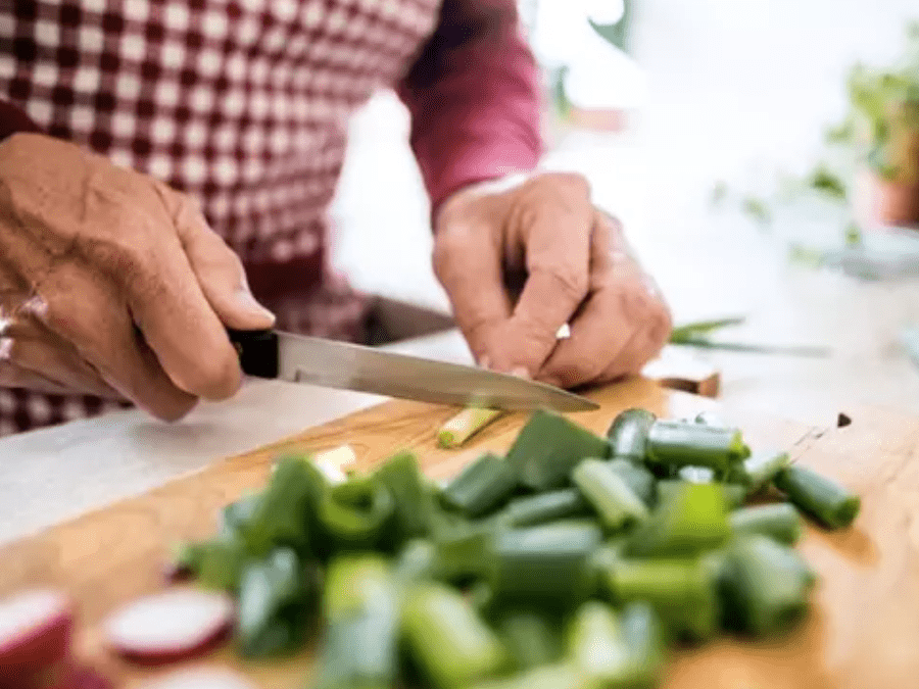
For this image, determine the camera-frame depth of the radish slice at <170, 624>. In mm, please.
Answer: 410 mm
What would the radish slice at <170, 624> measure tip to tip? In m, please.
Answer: 0.03 m
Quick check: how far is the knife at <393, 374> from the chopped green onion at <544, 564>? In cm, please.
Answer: 16 cm
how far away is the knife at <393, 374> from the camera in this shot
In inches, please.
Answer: 22 in
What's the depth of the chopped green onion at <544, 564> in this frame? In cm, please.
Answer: 41 cm
